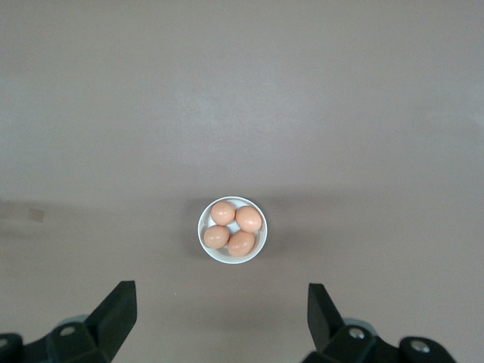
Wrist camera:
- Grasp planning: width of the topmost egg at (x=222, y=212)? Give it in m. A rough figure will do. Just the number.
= 0.04
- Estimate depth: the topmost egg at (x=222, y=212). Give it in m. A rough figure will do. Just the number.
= 0.49
